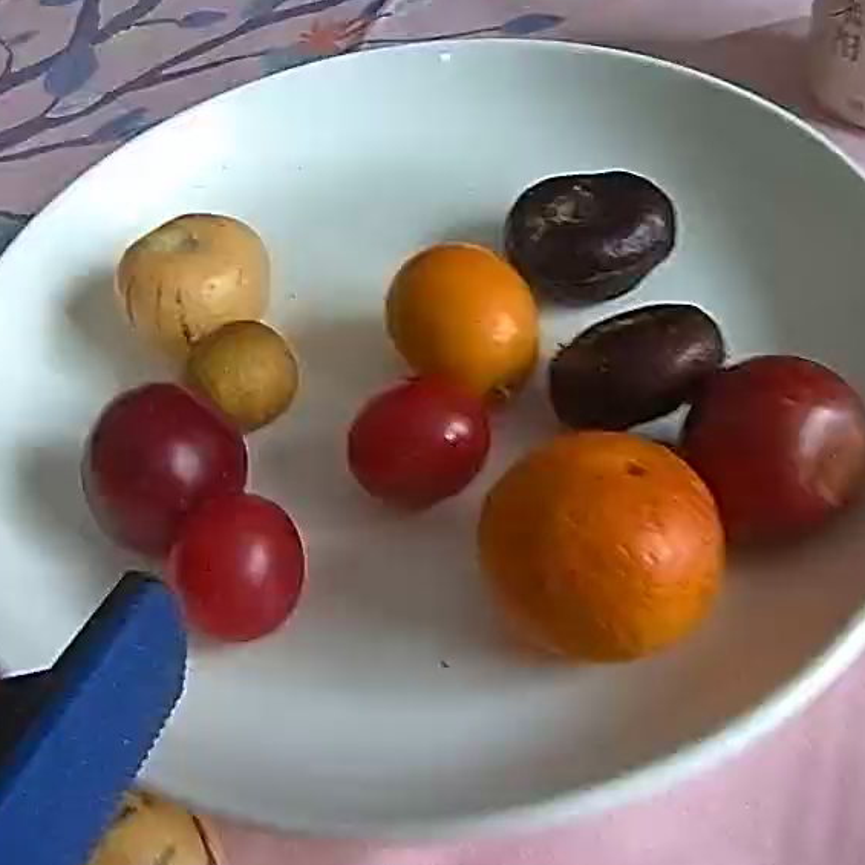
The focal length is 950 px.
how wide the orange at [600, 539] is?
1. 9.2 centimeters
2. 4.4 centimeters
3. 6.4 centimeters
2.
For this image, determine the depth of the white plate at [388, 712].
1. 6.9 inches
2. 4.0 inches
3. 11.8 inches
1.
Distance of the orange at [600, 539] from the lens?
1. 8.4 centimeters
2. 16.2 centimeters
2.
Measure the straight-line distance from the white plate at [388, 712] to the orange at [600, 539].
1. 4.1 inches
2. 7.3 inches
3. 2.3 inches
3.
